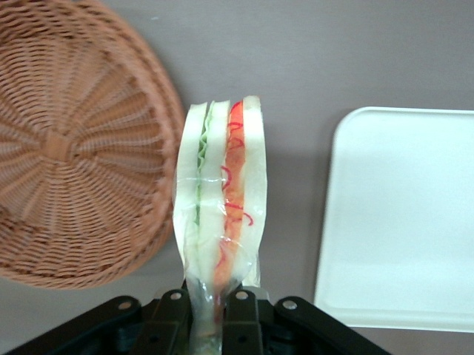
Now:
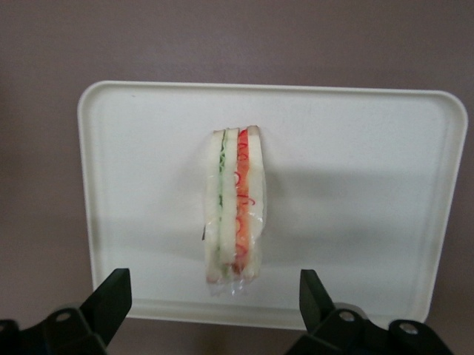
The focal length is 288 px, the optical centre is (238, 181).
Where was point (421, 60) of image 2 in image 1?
out of view
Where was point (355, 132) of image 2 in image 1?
out of view
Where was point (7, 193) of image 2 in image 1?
hidden
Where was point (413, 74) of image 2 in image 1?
out of view
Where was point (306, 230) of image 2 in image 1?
out of view
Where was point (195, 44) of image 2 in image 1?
[455, 70]
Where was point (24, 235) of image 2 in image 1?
hidden
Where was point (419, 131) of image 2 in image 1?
out of view
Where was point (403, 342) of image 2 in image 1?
on the gripper
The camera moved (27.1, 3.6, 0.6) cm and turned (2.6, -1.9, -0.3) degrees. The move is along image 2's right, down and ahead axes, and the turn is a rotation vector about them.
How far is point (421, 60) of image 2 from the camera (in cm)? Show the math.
Match in image 1: out of view, so can't triangulate
Depth ≈ 27.0 cm
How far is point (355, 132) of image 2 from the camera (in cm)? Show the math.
Match in image 1: out of view, so can't triangulate
Depth ≈ 28.7 cm
